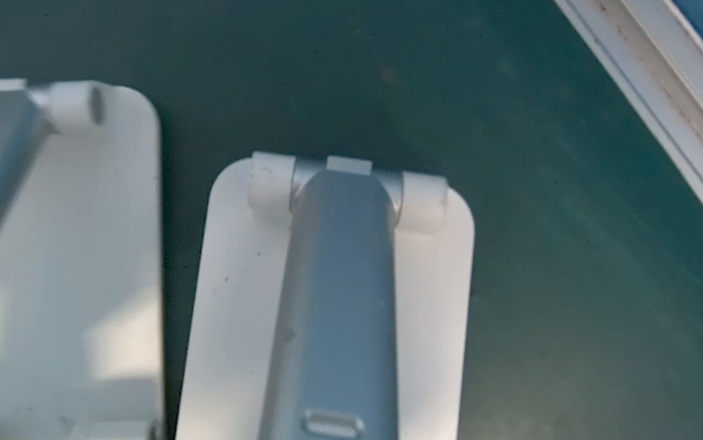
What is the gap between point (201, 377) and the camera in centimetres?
12.8

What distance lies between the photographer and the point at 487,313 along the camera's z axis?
160mm

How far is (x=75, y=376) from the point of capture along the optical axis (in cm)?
14.2

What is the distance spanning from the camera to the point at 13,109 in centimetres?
11.7

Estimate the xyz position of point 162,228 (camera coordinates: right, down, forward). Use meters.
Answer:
(-0.053, 0.002, 0.152)

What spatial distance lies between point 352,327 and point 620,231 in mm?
104

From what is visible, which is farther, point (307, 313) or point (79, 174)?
point (79, 174)

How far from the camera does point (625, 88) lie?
0.538 ft

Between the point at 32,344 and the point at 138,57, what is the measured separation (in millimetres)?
79

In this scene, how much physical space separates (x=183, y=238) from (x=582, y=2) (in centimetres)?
12.5

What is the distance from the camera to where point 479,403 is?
15.8 cm

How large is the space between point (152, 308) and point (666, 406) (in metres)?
0.137

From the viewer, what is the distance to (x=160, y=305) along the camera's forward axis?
146mm

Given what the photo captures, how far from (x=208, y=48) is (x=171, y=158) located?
0.100 feet

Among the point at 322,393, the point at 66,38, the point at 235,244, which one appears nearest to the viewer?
the point at 322,393

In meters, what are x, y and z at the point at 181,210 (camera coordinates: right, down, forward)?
(-0.048, -0.003, 0.153)

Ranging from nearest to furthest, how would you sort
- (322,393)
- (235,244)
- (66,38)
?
(322,393) → (235,244) → (66,38)

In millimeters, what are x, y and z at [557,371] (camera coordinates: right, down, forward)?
(53, 37, 160)

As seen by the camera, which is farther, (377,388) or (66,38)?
(66,38)

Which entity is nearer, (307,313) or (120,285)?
(307,313)

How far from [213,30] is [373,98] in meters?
0.048

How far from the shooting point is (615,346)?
0.530 feet

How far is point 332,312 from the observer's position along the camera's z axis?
8.9cm
